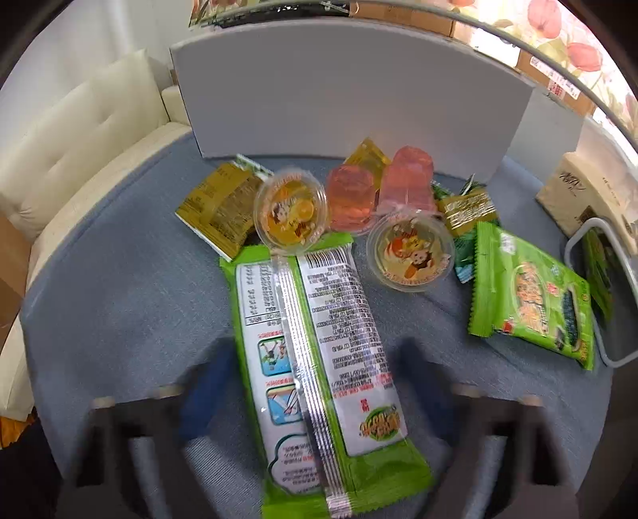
<question>Distance from camera to the surface at 106,268: does it exceed 0.3 meters? (yes/no)</question>
<answer>no</answer>
<question>Can you tell how far the surface at 448,427 is from the camera, in m? Use a full sentence.</question>
<answer>The camera is separated from the surface at 448,427 by 0.061 meters.</answer>
<question>What depth does the camera see the surface at 521,204 at, in m? Use a full sentence.</question>
<answer>From where the picture was taken, the surface at 521,204 is about 0.180 meters away.</answer>
<question>Kindly provide the distance between the surface at 521,204 and the surface at 106,268. Give it in m. Use a full sentence.</question>
<answer>As the crow flies, the surface at 521,204 to the surface at 106,268 is 0.389 meters.</answer>
<question>Find which of the surface at 211,133 and the surface at 427,88 lies farther from the camera. Use a full sentence.</question>
<answer>Between the surface at 211,133 and the surface at 427,88, the one lying at greater depth is the surface at 211,133.</answer>
<question>What's the distance from my viewpoint to the surface at 239,391, in m? Use a full sentence.</question>
<answer>In this image, the depth of the surface at 239,391 is roughly 0.107 meters.</answer>
